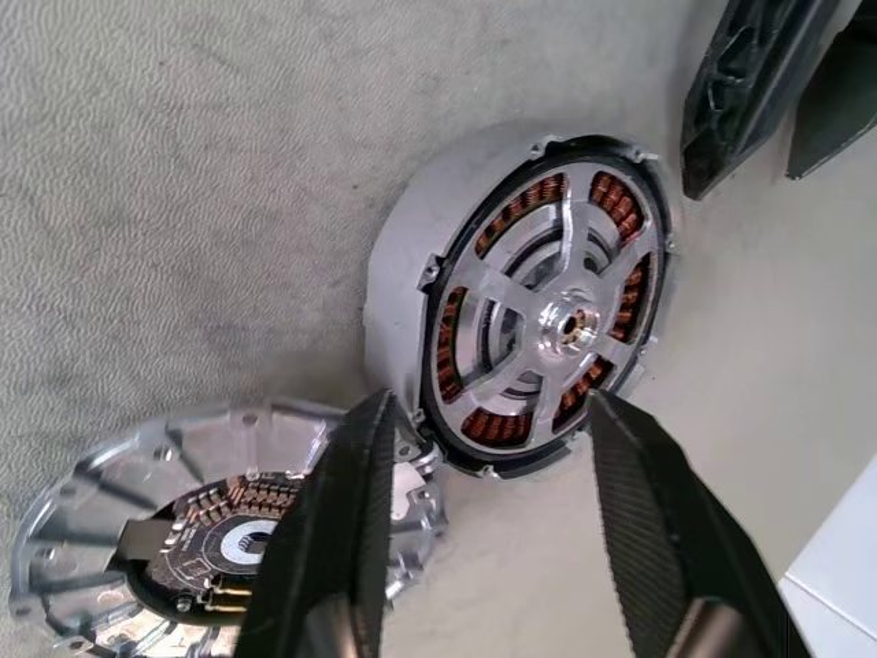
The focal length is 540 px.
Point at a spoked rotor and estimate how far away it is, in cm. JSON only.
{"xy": [548, 309], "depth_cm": 13.3}
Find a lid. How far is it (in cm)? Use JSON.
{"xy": [84, 549], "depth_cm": 9.7}
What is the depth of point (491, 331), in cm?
12.6
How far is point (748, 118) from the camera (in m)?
0.14
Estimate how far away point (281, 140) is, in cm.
10.6
